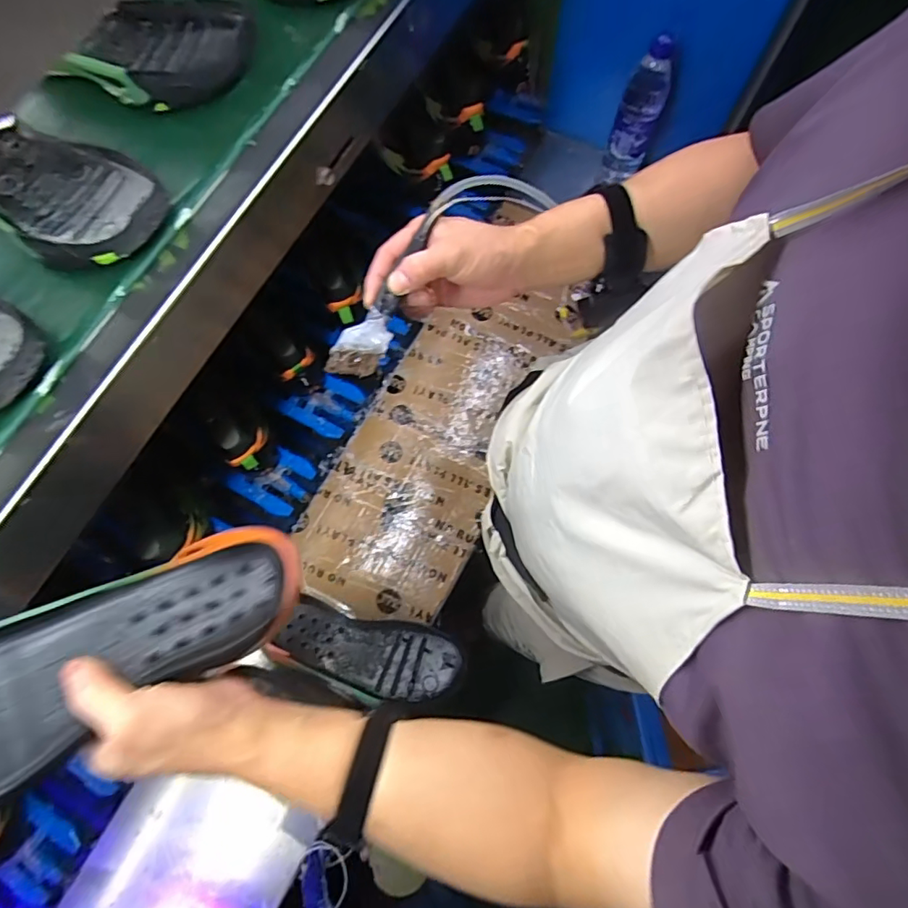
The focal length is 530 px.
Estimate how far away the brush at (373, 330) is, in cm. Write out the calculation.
Edges: (438, 214), (326, 371)
Physical size across the line of sight ≈ 15.6 cm
Size in pixels = √((438 − 326)² + (371 − 214)²) = 193 px
Distance from the camera = focal length × physical size ÷ size in pixels = 530 × 15.6 ÷ 193 = 42.8 cm
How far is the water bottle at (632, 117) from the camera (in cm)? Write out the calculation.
Edges: (669, 35), (610, 182)
Physical size across the line of sight ≈ 25.1 cm
Size in pixels = √((669 − 610)² + (182 − 35)²) = 158 px
Distance from the camera = focal length × physical size ÷ size in pixels = 530 × 25.1 ÷ 158 = 84.2 cm
